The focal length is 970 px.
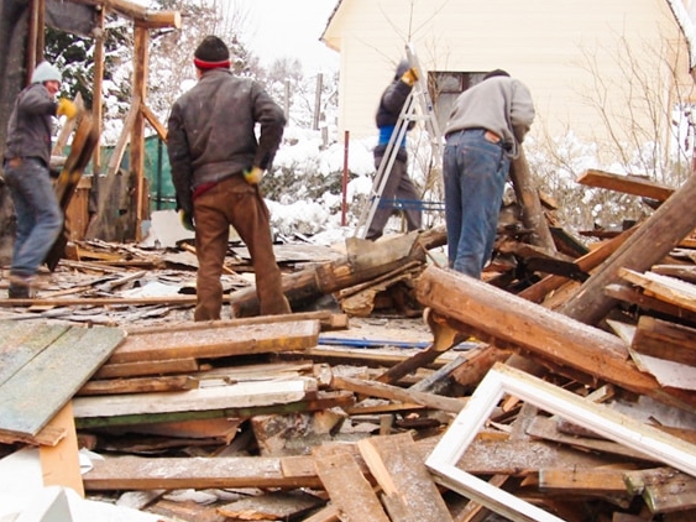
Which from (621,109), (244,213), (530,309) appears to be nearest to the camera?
(530,309)

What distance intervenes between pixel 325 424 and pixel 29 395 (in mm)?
1382

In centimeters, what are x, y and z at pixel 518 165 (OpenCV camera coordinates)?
(127, -72, 734)

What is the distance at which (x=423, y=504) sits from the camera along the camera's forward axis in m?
3.39

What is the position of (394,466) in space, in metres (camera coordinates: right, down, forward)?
(0.17, 0.75, 3.56)

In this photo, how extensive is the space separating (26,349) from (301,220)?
10.9 meters

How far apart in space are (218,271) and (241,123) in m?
1.02

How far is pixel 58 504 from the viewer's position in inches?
81.2

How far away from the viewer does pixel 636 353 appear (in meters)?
3.81

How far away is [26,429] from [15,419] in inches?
4.3

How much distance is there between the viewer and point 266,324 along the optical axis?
5.07 meters

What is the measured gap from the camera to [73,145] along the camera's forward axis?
996 centimetres

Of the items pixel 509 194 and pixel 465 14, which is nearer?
pixel 509 194

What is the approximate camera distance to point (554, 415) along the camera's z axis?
3.72 m

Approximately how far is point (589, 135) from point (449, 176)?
508 inches

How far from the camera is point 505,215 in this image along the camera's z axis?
7637 millimetres

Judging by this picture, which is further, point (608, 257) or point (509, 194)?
point (509, 194)

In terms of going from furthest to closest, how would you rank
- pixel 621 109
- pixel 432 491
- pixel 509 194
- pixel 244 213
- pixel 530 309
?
pixel 621 109 → pixel 509 194 → pixel 244 213 → pixel 530 309 → pixel 432 491

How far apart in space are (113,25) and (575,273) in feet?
56.5

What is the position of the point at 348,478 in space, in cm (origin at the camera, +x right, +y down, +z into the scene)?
(0, 79, 356)

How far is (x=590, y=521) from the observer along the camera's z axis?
3.54 meters

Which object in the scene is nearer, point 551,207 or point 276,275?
point 276,275

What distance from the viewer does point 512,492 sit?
3.56m
